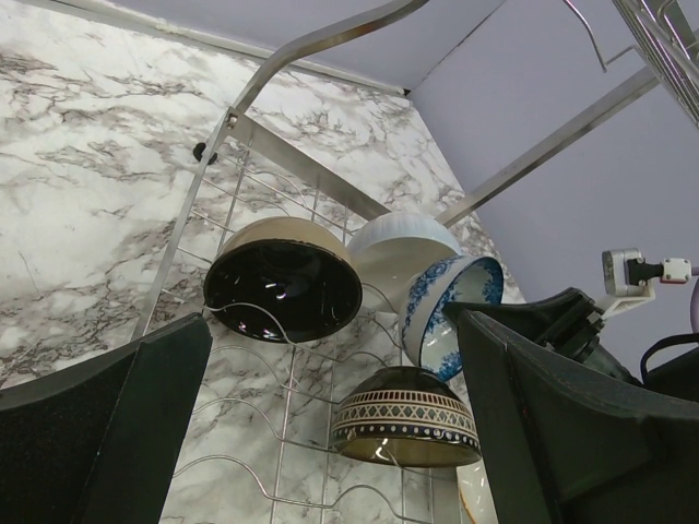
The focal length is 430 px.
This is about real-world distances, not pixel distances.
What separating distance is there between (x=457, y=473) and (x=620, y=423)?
1.320 ft

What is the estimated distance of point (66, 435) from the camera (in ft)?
0.245

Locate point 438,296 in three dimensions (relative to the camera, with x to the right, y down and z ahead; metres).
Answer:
(0.064, 0.022, 0.325)

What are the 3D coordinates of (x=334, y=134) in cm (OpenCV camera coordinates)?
(-2.8, -19.5, 62.6)

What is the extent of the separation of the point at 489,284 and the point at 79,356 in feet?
1.080

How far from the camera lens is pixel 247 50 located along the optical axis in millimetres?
578

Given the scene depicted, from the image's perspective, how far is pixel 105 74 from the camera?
40.1 centimetres

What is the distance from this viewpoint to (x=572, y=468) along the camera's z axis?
74 millimetres

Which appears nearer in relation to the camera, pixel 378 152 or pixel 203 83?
pixel 203 83

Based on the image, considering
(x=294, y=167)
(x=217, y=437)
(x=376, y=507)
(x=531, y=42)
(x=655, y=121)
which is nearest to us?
(x=217, y=437)

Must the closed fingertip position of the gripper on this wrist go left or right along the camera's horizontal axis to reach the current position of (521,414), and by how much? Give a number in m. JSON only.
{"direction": "right", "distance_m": 0.045}

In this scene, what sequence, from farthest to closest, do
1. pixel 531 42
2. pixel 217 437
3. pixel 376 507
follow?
pixel 531 42
pixel 376 507
pixel 217 437

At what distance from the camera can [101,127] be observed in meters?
0.371

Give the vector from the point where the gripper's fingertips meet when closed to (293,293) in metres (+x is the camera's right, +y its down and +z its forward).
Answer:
(-0.041, 0.002, 0.191)

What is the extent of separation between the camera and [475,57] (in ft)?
2.745

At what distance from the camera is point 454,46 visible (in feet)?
2.805

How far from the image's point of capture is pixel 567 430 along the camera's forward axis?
0.249 feet

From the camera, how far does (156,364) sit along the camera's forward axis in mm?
109

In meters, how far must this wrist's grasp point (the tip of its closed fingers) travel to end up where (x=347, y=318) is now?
0.172

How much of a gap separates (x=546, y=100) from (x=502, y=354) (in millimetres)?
803

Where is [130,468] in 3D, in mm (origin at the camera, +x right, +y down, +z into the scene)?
(-51, 46, 96)

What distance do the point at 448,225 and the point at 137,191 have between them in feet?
1.070

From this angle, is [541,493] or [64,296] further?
[64,296]

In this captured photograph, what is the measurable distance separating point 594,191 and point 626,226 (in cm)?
7.9

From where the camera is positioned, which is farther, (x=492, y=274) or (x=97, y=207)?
(x=492, y=274)

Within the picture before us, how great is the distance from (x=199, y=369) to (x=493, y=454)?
0.093 m

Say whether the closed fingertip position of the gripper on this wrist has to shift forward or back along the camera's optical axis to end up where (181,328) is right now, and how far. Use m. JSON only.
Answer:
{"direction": "back", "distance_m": 0.024}
